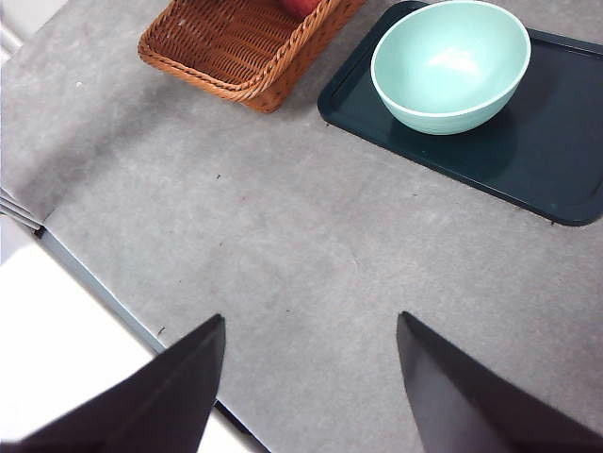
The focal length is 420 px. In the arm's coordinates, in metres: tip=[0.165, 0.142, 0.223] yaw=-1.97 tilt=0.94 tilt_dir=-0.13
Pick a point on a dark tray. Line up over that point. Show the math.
Dark tray: pixel (534, 156)
Going straight down, the gripper lands at: (408, 412)
Offset right in the picture ≈ 0.120 m
Offset up in the picture ≈ 0.182 m
Picture right, in the arm's axes = (cos(yaw), sin(yaw)) = (cos(-1.97), sin(-1.97)) = (-0.389, -0.921)
Picture up, in the arm's axes = (-sin(yaw), cos(yaw)) = (0.921, -0.389)
Move = offset right * picture right + offset up * picture up = 0.120 * (-0.389, -0.921) + 0.182 * (0.921, -0.389) = (0.121, -0.181) m
Goal = tip + move = (0.165, 0.142) + (0.121, -0.181) = (0.286, -0.039) m
Distance to move = sqrt(0.121^2 + (-0.181)^2) = 0.218 m
Lined up already (within 0.02 m)? 0.218 >= 0.02, so no
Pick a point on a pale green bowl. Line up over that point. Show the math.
Pale green bowl: pixel (450, 61)
Going straight down, the gripper lands at: (408, 412)
Offset right in the picture ≈ 0.073 m
Offset up in the picture ≈ 0.290 m
Picture right, in the arm's axes = (cos(yaw), sin(yaw)) = (cos(-1.97), sin(-1.97)) = (-0.389, -0.921)
Picture up, in the arm's axes = (-sin(yaw), cos(yaw)) = (0.921, -0.389)
Move = offset right * picture right + offset up * picture up = 0.073 * (-0.389, -0.921) + 0.290 * (0.921, -0.389) = (0.239, -0.180) m
Goal = tip + move = (0.165, 0.142) + (0.239, -0.180) = (0.404, -0.038) m
Distance to move = sqrt(0.239^2 + (-0.180)^2) = 0.299 m
Lined up already (within 0.02 m)? 0.299 >= 0.02, so no
